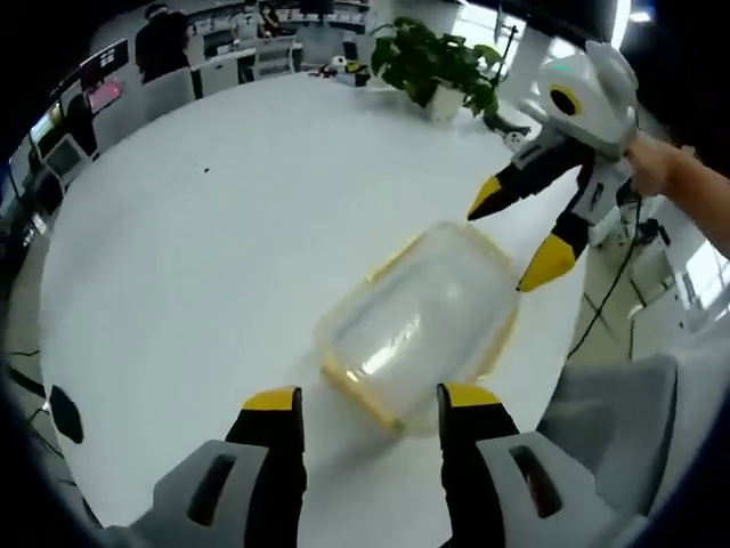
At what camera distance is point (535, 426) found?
0.621ft

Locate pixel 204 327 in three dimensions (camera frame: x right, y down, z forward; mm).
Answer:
(-165, 52, 196)

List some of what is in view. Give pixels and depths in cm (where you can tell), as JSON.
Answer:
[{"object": "white counter", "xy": [217, 251], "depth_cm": 24.1}, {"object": "clear container", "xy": [416, 325]}]

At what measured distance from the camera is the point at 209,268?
0.23 metres

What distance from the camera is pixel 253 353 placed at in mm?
195

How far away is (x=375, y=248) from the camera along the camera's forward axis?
279 mm

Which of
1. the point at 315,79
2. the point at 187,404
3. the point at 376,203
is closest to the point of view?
the point at 187,404

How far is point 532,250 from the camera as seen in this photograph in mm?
336

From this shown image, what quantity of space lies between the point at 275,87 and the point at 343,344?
0.84 meters

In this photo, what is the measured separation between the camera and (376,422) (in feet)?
0.60

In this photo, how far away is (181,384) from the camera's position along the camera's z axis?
0.16 metres

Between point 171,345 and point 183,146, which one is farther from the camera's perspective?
point 183,146

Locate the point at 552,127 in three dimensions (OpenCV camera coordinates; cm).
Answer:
(16.1, -13.1, 13.9)

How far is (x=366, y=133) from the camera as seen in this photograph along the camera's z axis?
0.44 m

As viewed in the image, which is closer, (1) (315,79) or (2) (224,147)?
(2) (224,147)

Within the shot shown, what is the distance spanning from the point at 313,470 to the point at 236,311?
0.17 meters

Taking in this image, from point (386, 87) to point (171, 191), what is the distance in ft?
2.52

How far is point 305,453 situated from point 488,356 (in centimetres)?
20.4
